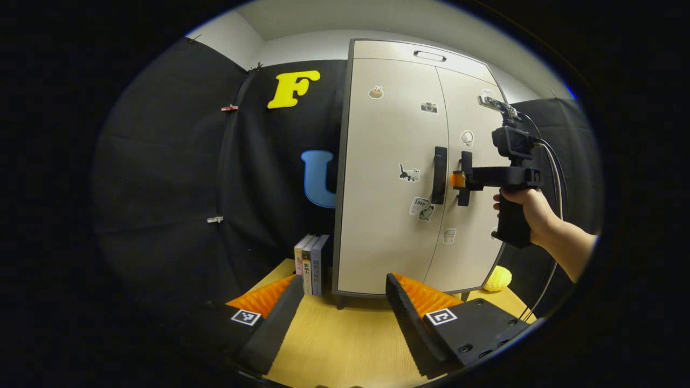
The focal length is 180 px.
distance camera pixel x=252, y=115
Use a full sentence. Pixel x=252, y=115 appears at a camera distance of 77.9 centimetres.
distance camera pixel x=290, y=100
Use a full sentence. Pixel x=290, y=100 appears at a camera distance of 76.6 centimetres.
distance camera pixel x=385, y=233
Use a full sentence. Pixel x=385, y=233 appears at a camera distance of 41.2 centimetres.
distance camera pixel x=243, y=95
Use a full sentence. Pixel x=243, y=95 appears at a camera distance of 75.2 centimetres.
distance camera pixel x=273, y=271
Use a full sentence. Pixel x=273, y=271 appears at a camera distance of 71.7 centimetres.
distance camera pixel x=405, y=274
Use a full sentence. Pixel x=405, y=274 appears at a camera distance of 41.6 centimetres.
